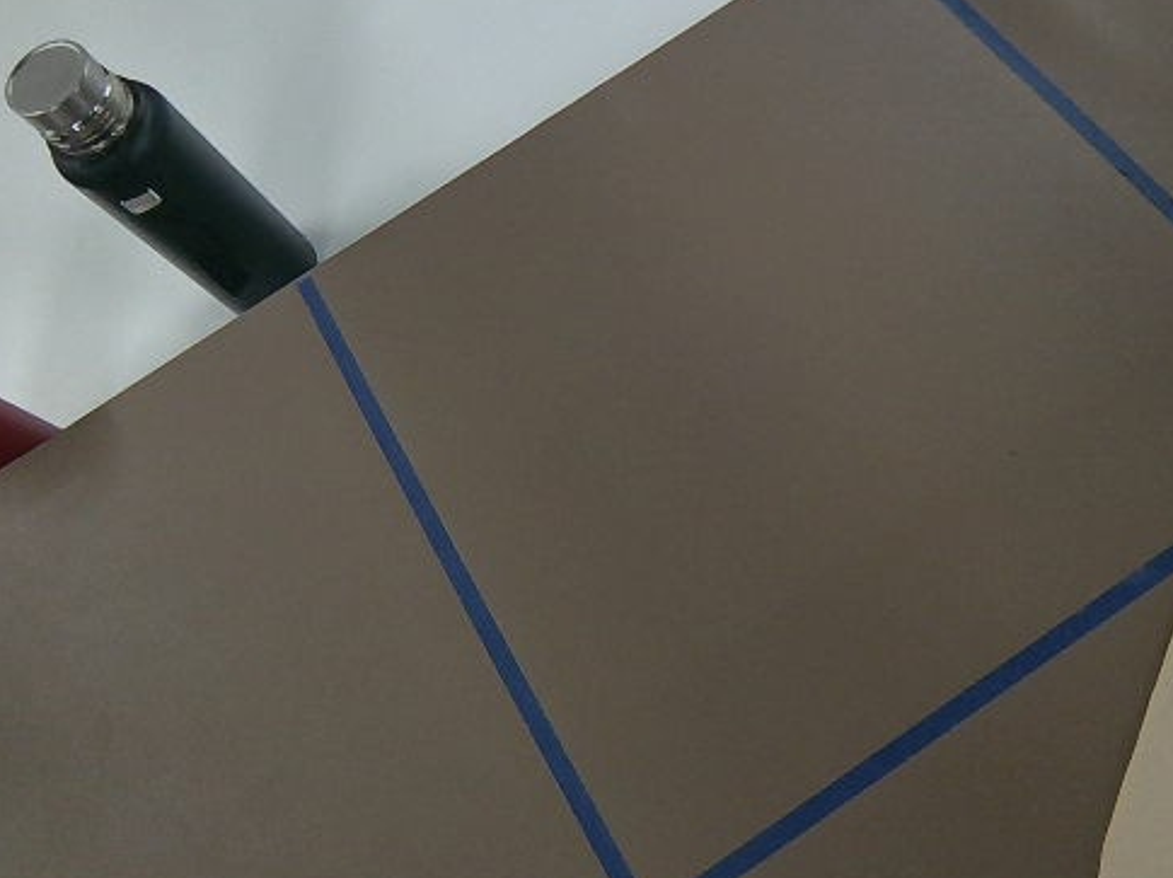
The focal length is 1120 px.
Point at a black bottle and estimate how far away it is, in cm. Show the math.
Position in the image: (122, 143)
Edge pixels: (115, 215), (196, 132)
Span in the image = √((196 - 115)² + (215 - 132)²) = 116 px
True span ≈ 6.7 cm
Distance from the camera = focal length × true span / span in the image = 1120 × 6.7 / 116 = 64.7 cm
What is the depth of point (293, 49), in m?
0.87
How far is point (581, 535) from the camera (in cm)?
56.4
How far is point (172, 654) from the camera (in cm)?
58.0
